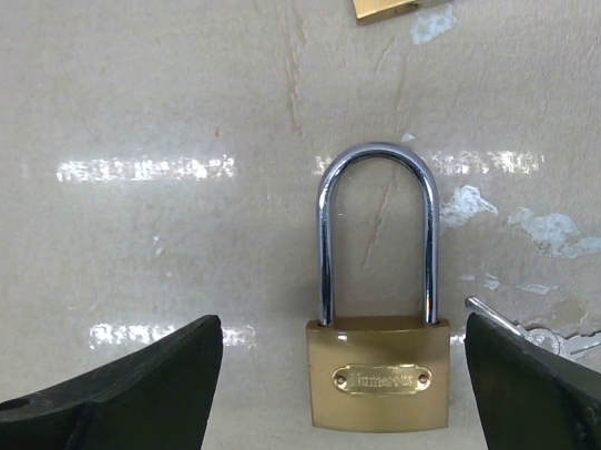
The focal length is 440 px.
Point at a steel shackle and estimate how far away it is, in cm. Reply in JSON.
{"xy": [380, 150], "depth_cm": 16.3}
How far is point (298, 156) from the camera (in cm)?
16.9
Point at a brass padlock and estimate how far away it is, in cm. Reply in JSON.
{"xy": [378, 368], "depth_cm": 17.2}
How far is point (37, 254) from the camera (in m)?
0.184
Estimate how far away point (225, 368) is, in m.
0.192
